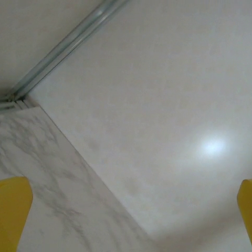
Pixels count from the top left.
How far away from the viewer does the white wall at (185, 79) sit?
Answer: approx. 531 mm
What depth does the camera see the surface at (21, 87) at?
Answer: approx. 587 mm
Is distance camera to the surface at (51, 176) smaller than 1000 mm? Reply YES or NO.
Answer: YES
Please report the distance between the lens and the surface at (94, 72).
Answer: approx. 573 mm
